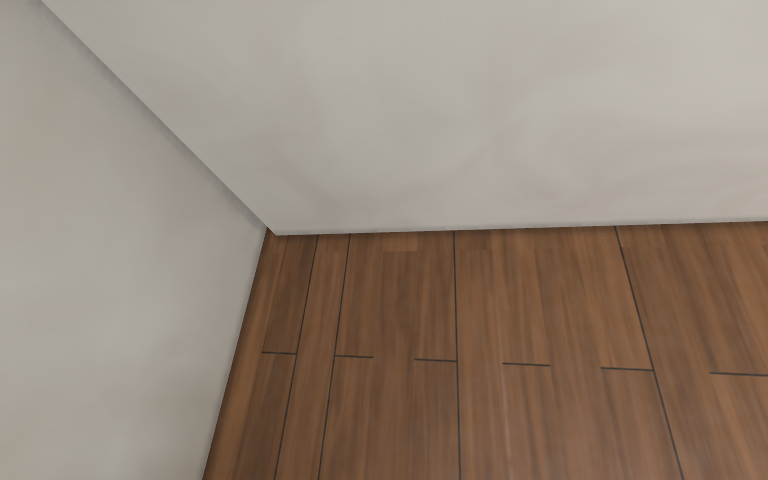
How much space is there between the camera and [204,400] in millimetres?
1027

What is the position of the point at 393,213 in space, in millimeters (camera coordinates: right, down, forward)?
(32, -90, 1153)

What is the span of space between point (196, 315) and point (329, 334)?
0.405 metres

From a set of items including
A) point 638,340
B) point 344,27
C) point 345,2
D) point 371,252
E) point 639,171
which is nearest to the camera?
point 345,2

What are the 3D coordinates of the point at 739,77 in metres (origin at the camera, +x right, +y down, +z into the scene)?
(0.662, -0.303, 0.634)

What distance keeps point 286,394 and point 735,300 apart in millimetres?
1342

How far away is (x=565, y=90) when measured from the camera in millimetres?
684

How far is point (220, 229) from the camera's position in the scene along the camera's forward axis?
43.96 inches

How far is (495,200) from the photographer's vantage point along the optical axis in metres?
1.043

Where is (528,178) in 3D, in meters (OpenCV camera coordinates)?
(0.398, -0.170, 0.938)

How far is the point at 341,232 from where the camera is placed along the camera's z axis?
130.4 cm

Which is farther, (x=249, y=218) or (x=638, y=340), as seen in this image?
(x=249, y=218)

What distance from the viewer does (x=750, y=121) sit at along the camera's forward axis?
0.720 m

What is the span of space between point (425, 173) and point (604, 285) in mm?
655

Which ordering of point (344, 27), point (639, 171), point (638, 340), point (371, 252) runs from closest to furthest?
point (344, 27), point (639, 171), point (638, 340), point (371, 252)

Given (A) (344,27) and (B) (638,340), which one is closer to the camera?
(A) (344,27)

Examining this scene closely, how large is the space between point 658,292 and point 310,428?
110.9 cm

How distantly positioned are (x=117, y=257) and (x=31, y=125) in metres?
0.294

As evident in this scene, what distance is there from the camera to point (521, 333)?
3.366 feet

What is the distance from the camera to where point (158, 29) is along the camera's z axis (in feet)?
2.066

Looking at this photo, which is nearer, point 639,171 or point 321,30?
point 321,30

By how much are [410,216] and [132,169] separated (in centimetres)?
78.0

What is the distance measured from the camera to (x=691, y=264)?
3.359 ft
